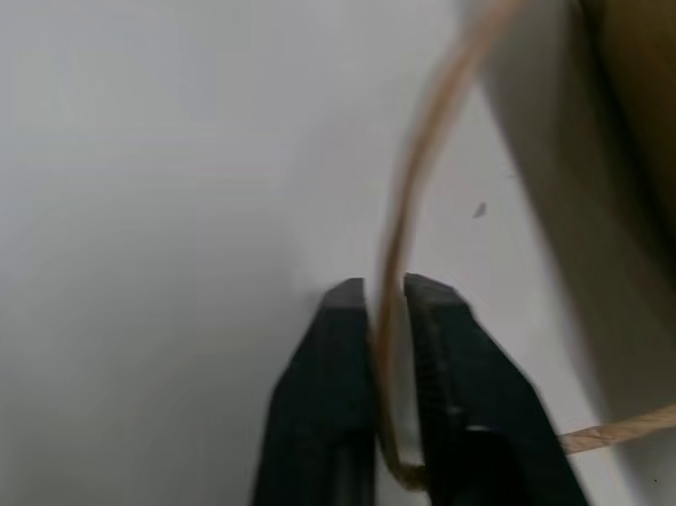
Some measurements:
greater camera distance (pixel (456, 332), pixel (358, 248)): pixel (358, 248)
Euclidean pixel (530, 169)–pixel (235, 298): 97 mm
pixel (235, 298) depth (from camera): 93 mm
